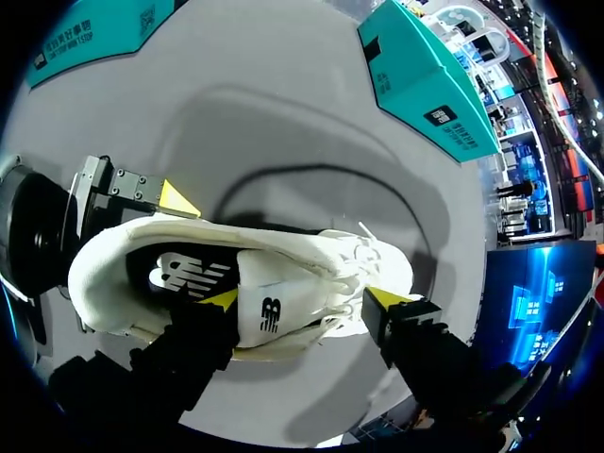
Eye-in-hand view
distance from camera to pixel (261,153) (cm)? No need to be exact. Around 20 centimetres.
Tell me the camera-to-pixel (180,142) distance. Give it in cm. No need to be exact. Around 16 centimetres.
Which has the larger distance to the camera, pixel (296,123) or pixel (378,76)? Pixel (378,76).
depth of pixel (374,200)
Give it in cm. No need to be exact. Around 26 centimetres.
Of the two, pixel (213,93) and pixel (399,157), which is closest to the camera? Pixel (213,93).
